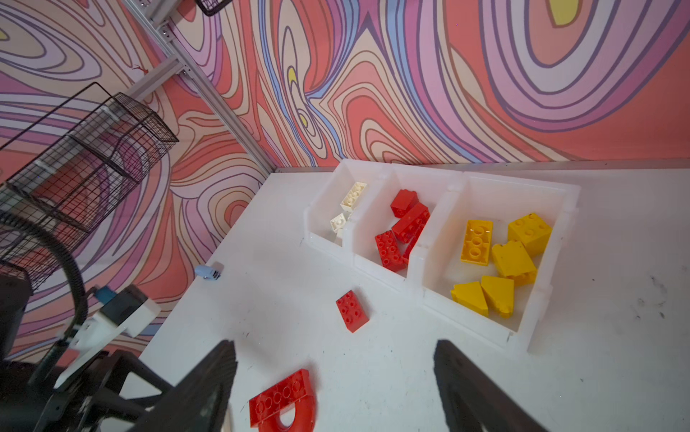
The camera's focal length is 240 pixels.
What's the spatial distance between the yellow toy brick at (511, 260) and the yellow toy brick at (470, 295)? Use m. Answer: about 0.064 m
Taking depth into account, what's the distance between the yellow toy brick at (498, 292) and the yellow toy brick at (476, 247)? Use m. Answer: about 0.065 m
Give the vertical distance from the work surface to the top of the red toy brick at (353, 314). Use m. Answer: about 0.024 m
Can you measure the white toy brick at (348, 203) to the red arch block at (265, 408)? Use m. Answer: about 0.358 m
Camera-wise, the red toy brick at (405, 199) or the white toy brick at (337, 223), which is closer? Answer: the red toy brick
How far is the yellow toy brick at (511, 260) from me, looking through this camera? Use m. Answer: about 0.292 m
